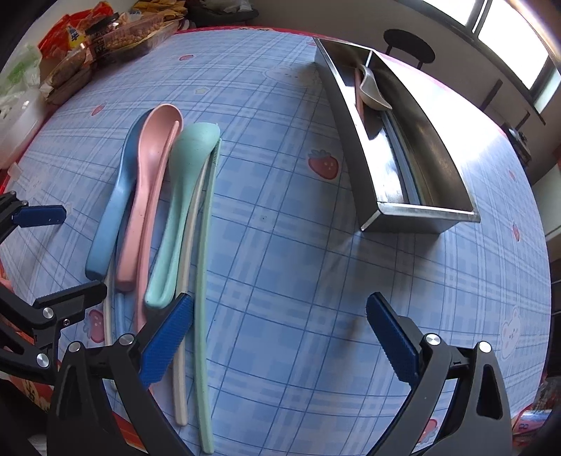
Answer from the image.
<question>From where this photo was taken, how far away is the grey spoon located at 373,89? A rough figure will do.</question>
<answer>Roughly 19 cm from the viewpoint.</answer>
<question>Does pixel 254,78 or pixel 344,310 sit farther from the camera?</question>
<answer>Pixel 254,78 is further away.</answer>
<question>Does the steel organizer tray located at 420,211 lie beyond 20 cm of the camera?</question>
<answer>no</answer>
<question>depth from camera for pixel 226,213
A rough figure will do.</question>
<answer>It's about 14 cm away.</answer>
